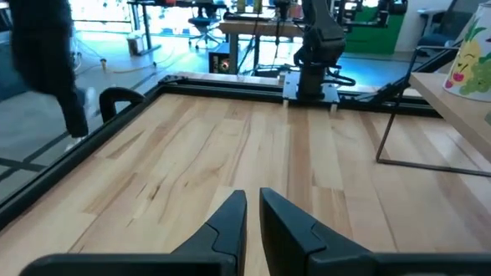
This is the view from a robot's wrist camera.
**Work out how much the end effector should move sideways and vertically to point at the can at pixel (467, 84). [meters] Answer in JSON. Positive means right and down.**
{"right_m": 0.243, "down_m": -0.027}

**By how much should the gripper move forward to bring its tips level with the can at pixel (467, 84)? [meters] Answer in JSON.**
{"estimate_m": 0.194}

